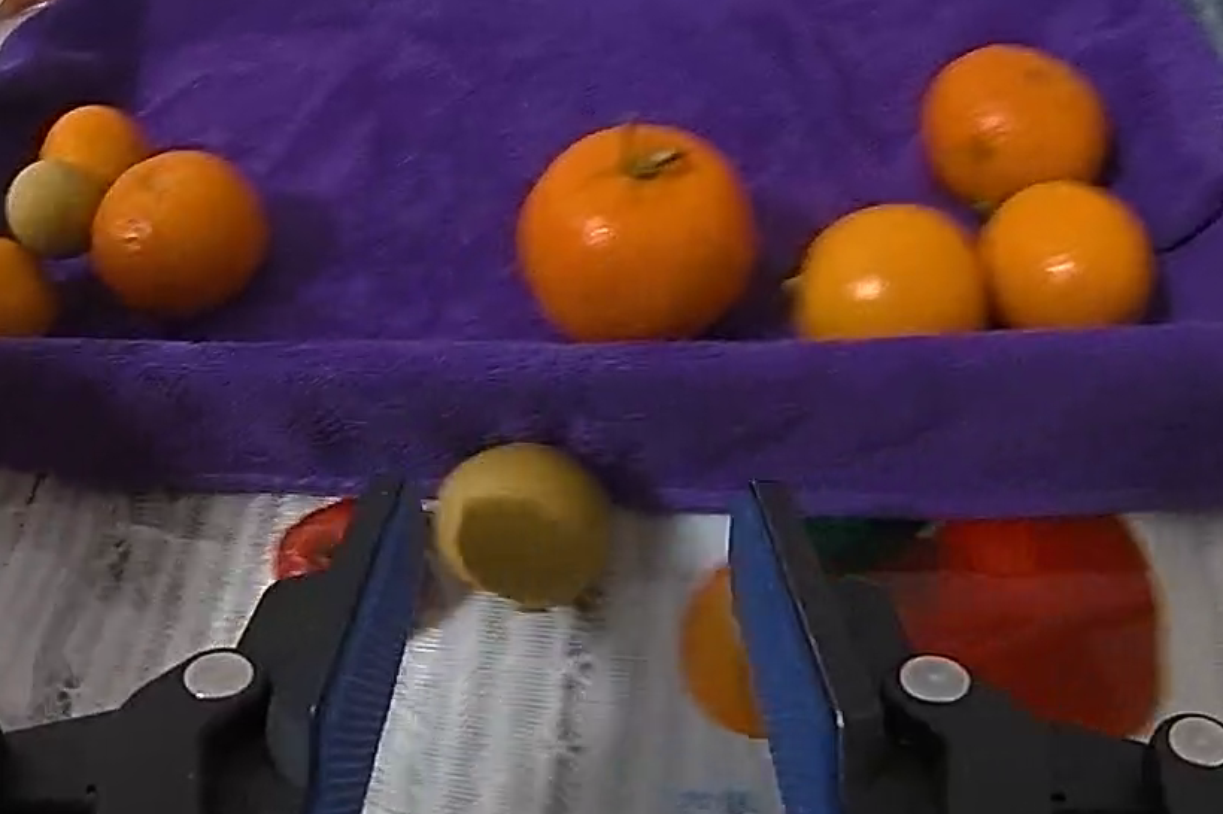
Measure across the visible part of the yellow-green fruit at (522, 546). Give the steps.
Physical span ≈ 2.6 cm
Edge pixels: (522, 445), (522, 609)
Apparent span = 609 − 445 = 164 px
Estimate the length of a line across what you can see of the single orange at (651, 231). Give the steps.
Physical span ≈ 4.3 cm
Edge pixels: (514, 239), (756, 225)
Apparent span = √((756 − 514)² + (239 − 225)²) = 242 px
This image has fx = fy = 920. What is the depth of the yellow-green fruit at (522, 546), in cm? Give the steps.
Depth = focal length × physical span ÷ apparent span = 920 × 2.6 ÷ 164 = 14.6 cm
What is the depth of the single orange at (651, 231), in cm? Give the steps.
Depth = focal length × physical span ÷ apparent span = 920 × 4.3 ÷ 242 = 16.3 cm
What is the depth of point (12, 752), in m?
0.065
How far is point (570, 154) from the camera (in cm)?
16.6
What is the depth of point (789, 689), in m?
0.082
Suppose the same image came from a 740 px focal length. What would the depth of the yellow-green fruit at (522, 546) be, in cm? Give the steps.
Depth = focal length × physical span ÷ apparent span = 740 × 2.6 ÷ 164 = 11.7 cm
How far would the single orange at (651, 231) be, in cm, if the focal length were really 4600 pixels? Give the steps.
Depth = focal length × physical span ÷ apparent span = 4600 × 4.3 ÷ 242 = 81.7 cm
